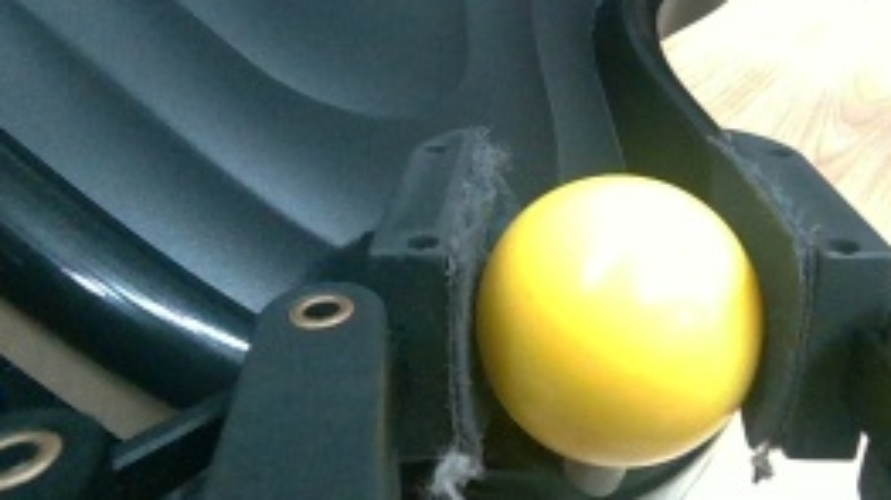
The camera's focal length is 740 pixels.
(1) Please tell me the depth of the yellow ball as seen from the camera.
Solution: About 7.1 centimetres.
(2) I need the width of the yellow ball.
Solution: roughly 2.9 centimetres
